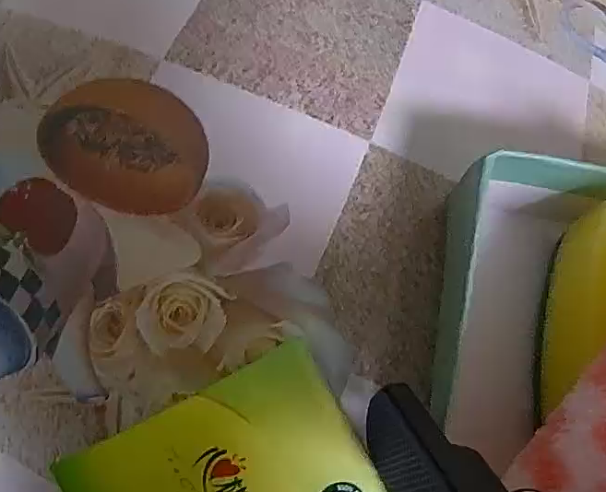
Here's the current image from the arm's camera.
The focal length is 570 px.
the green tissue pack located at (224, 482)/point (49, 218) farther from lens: point (49, 218)
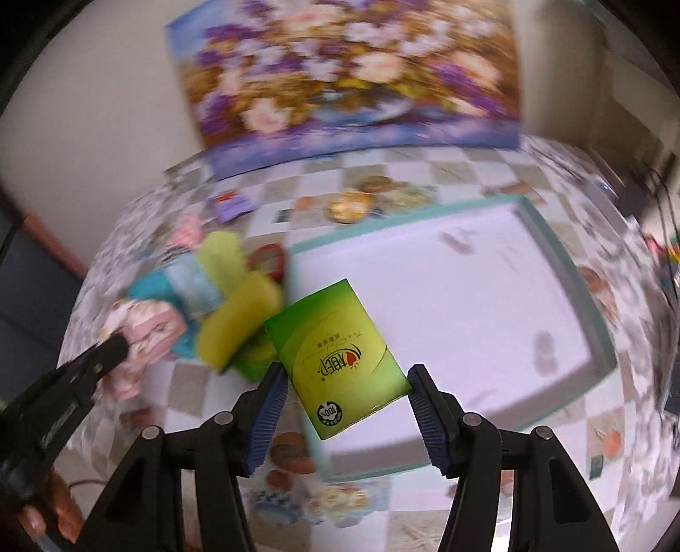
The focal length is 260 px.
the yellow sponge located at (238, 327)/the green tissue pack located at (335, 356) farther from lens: yellow sponge
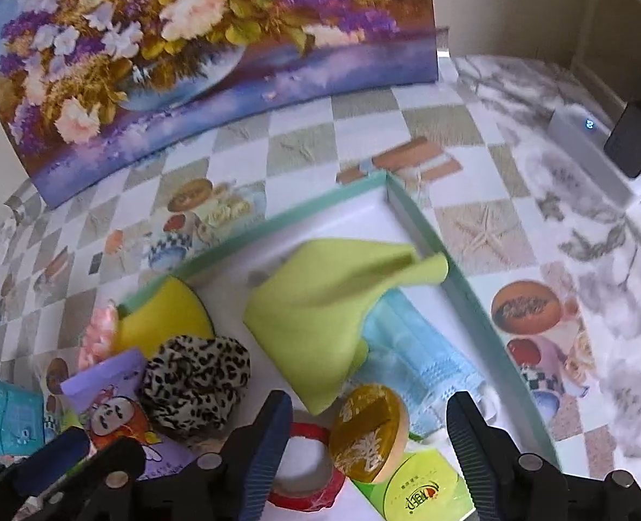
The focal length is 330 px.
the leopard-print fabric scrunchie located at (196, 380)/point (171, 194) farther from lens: point (171, 194)
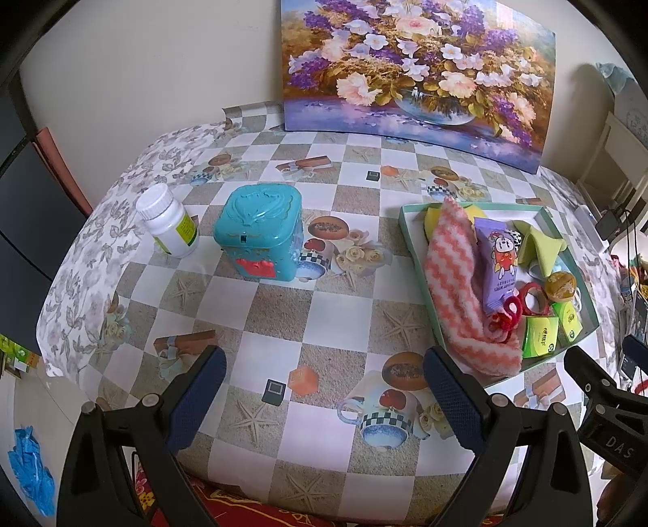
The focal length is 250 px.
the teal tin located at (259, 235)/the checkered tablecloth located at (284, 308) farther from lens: checkered tablecloth
